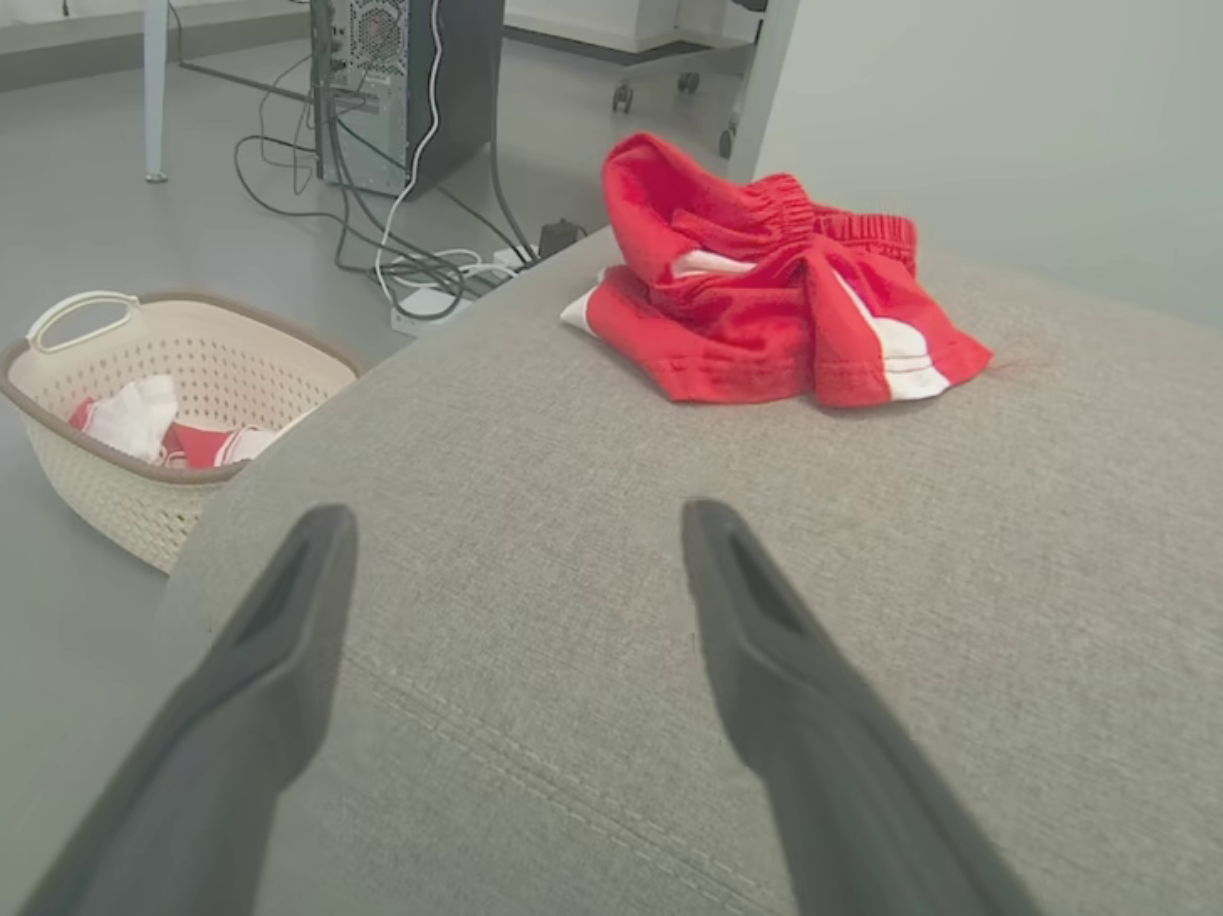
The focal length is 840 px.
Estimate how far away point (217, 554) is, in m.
0.316
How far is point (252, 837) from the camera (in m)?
0.072
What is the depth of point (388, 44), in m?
1.361
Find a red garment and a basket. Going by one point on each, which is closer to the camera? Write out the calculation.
Red garment: pixel (760, 302), depth ≈ 35.1 cm
Basket: pixel (254, 369), depth ≈ 89.9 cm
Compare the depths: 35.1 < 89.9
Closer to the camera: red garment
